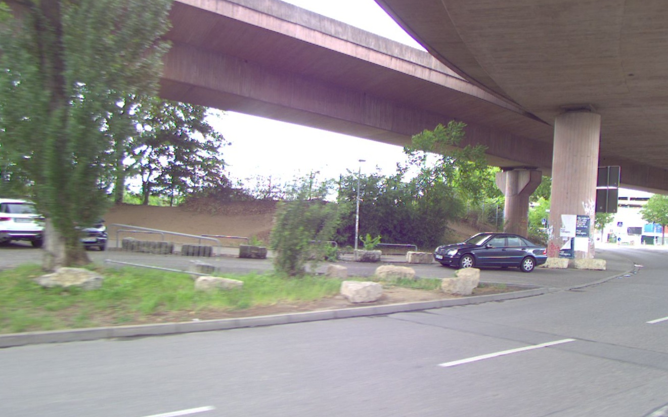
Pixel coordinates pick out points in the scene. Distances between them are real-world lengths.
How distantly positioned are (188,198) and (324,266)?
1656cm

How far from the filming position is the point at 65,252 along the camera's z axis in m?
10.8

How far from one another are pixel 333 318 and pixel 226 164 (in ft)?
73.8

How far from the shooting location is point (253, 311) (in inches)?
359

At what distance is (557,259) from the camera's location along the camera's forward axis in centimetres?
2189

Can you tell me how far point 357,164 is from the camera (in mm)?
24334

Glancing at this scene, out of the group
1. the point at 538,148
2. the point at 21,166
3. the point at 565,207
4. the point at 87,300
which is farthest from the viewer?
the point at 538,148

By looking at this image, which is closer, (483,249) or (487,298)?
(487,298)

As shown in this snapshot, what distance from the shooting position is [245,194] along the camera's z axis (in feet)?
101

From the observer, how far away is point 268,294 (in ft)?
33.6

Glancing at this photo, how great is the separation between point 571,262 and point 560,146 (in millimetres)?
5352

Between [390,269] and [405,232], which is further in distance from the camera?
[405,232]

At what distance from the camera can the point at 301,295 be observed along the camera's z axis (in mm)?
10489

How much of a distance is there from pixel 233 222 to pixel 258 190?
168 inches

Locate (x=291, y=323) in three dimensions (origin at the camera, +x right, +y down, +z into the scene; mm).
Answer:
(-750, 1929, 8611)

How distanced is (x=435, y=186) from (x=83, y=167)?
67.2 ft

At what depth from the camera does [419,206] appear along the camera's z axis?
1086 inches

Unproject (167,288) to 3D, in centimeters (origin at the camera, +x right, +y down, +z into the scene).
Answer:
(-336, 156, 1001)

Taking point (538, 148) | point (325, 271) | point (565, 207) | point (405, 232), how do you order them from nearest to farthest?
point (325, 271) → point (565, 207) → point (405, 232) → point (538, 148)

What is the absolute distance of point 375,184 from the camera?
25.1m

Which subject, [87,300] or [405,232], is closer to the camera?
[87,300]

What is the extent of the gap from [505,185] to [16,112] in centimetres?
3951

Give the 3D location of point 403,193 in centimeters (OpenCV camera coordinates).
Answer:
(360, -73, 2568)
